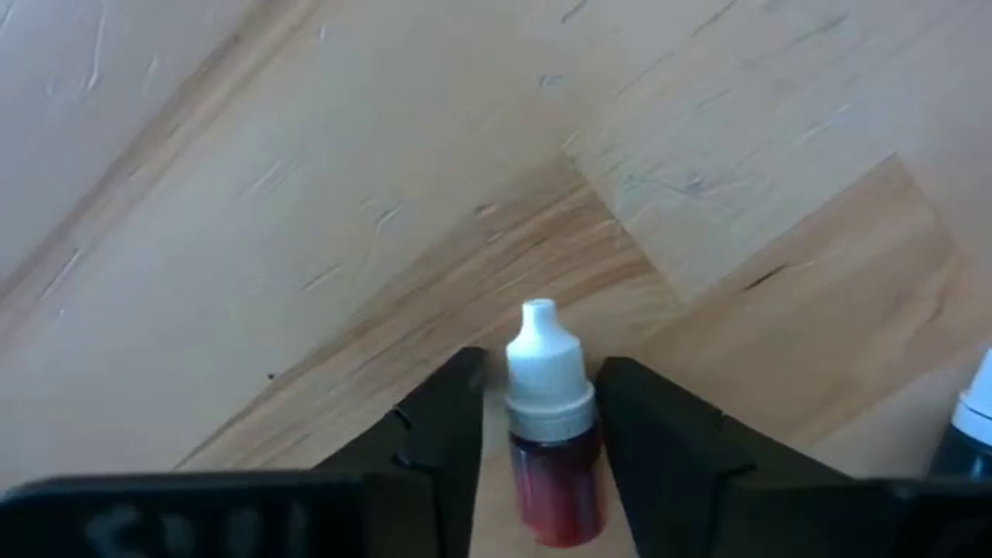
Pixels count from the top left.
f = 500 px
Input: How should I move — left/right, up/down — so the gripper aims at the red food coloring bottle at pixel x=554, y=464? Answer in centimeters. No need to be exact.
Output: right by 0cm / down by 1cm
